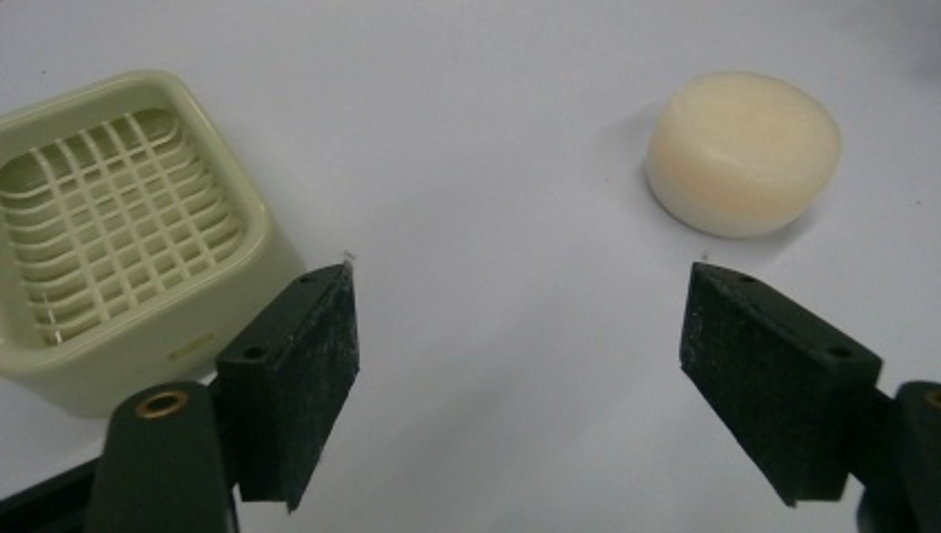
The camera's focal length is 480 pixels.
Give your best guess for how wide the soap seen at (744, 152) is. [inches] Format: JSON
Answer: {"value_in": 2.4}
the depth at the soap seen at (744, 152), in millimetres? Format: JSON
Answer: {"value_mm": 169}
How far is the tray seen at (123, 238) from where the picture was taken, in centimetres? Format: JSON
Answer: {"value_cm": 17.1}
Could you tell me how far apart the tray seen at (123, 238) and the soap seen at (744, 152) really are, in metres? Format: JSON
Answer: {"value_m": 0.223}
